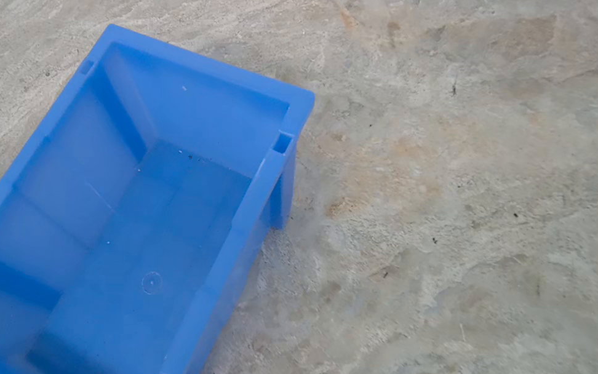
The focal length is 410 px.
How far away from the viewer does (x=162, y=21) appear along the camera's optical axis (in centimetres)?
42.1

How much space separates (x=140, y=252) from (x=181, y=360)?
0.151 m

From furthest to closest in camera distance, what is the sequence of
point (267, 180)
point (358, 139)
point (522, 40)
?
point (522, 40), point (358, 139), point (267, 180)

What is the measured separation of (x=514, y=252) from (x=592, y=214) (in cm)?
6.2

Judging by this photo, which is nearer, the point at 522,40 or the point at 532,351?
the point at 532,351

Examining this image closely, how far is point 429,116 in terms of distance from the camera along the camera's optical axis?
1.238 feet

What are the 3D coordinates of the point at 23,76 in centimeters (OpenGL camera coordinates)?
(-28.7, 10.9, -39.0)

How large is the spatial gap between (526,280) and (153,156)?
297 mm

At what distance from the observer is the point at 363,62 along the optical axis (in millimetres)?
400

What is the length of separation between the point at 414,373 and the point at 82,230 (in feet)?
0.849

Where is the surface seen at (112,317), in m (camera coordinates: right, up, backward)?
(-0.144, -0.094, -0.294)

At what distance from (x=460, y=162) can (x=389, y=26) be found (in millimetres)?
141

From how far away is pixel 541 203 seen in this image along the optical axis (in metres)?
0.348

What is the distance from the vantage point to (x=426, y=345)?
0.990 feet

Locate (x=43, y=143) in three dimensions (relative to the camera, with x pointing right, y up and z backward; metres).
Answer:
(-0.159, 0.026, -0.233)

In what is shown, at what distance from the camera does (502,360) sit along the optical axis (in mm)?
301

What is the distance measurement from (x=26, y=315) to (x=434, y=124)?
0.349 metres

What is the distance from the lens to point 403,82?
0.391 meters

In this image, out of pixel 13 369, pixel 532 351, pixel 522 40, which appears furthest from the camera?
pixel 522 40

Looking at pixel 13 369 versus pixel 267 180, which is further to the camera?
pixel 13 369

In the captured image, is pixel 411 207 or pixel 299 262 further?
pixel 411 207

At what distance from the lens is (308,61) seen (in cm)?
40.0

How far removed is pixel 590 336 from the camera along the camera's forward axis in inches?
12.22
